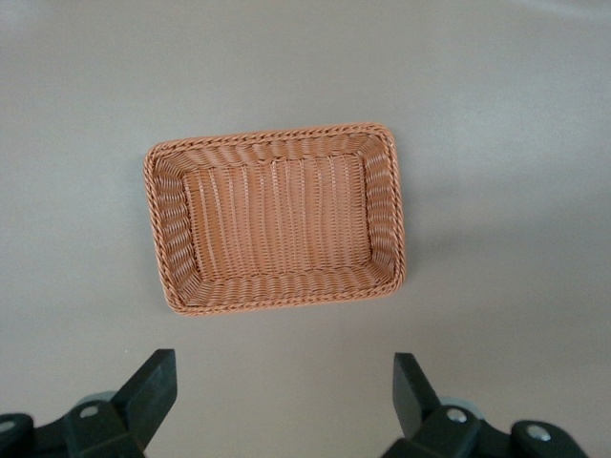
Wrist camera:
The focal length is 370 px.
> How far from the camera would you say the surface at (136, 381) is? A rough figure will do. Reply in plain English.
The surface at (136, 381) is at a depth of 12 centimeters.
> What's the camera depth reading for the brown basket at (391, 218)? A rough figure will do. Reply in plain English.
The z-distance from the camera to the brown basket at (391, 218) is 53 centimeters.
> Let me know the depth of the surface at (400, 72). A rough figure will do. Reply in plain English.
Along the camera's viewing axis, the surface at (400, 72) is 56 centimeters out.
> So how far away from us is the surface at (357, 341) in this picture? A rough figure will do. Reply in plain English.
In camera coordinates, the surface at (357, 341) has a depth of 60 centimeters.
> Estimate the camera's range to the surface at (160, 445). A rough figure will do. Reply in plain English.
The surface at (160, 445) sits 61 centimeters from the camera.
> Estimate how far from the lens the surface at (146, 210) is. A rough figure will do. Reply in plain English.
Relative to the camera, the surface at (146, 210) sits at a depth of 57 centimeters.
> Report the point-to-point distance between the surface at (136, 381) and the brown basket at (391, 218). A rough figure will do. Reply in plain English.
Between the surface at (136, 381) and the brown basket at (391, 218), the distance is 45 centimeters.
